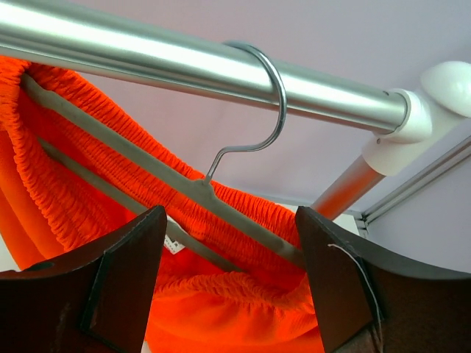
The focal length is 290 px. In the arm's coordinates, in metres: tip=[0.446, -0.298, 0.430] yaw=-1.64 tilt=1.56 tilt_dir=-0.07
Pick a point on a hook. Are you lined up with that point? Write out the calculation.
Hook: at (275, 77)
Where the gripper would land if lowered straight down: (188, 277)
Gap right in the picture ≈ -0.009 m (measured parallel to the ground, though from here the point appears right of the landing spot)
Gap up in the picture ≈ 0.023 m
Picture right, in the arm's axes = (cos(yaw), sin(yaw)) = (cos(-1.64), sin(-1.64)) = (-0.069, -0.998)
Picture up, in the arm's axes = (-sin(yaw), cos(yaw)) = (0.998, -0.069)
Move = gap right × picture right + gap up × picture up = -0.009 × (-0.069, -0.998) + 0.023 × (0.998, -0.069) = (0.024, 0.007) m
Goal = tip + move = (0.446, -0.298) + (0.024, 0.007) = (0.470, -0.291) m
Length of the move = √(0.024² + 0.007²) = 0.025 m
Lined up (within 0.02 m)? 0.025 ≥ 0.02, so no
